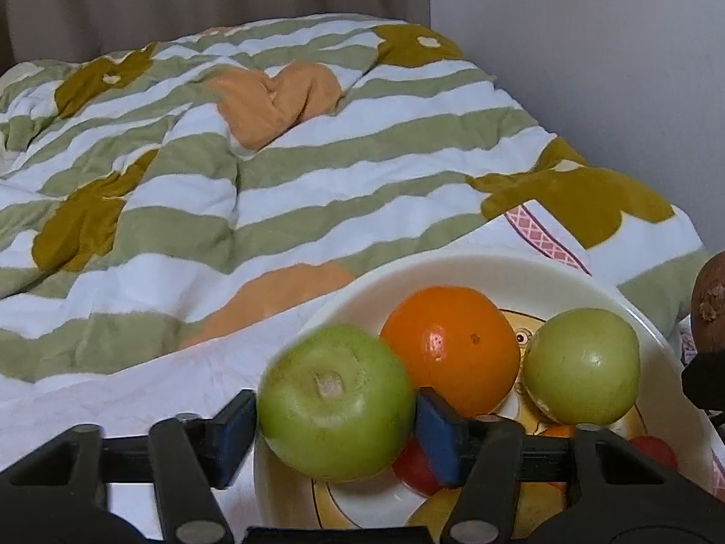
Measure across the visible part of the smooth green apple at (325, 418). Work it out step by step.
True size ≈ 4.7 cm
Opposite edges: (277, 457), (400, 360)
Apparent size = √((400 - 277)² + (457 - 360)²) = 157 px
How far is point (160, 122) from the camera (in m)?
0.649
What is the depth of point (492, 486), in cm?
7.6
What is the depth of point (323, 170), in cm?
61.3
